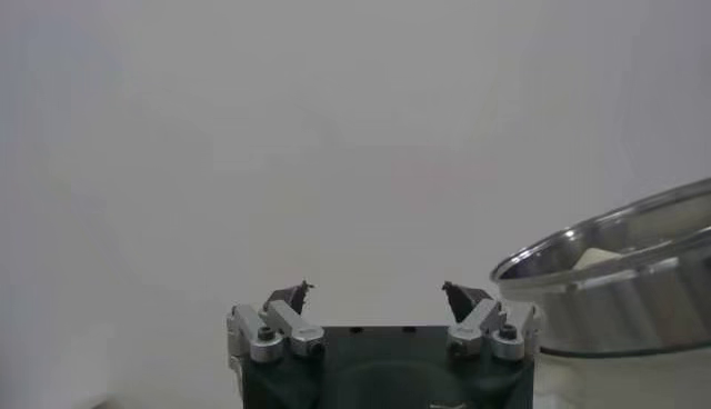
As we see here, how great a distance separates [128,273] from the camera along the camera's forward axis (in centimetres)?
60.3

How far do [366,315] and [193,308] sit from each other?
290 mm

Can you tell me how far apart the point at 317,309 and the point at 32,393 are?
1.610 feet

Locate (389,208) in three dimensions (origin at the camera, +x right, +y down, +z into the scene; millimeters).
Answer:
(55, 4, 630)

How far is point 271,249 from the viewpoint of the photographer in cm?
61.7

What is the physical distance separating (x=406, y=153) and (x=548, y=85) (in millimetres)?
272

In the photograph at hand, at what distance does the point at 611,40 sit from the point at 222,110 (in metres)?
0.677

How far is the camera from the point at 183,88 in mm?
600

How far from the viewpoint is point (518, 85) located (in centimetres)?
62.9

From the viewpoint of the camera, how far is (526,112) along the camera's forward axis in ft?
2.052

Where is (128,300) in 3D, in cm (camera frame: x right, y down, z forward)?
(-38.2, 15.7, 60.4)

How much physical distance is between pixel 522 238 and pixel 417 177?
0.216 metres

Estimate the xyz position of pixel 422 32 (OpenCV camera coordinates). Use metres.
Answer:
(0.112, -0.297, 0.625)

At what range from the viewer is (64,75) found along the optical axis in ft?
1.919

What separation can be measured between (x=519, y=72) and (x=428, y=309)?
439mm

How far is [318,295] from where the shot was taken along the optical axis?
24.51 inches

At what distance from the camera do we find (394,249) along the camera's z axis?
63.1cm

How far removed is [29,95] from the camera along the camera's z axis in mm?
582
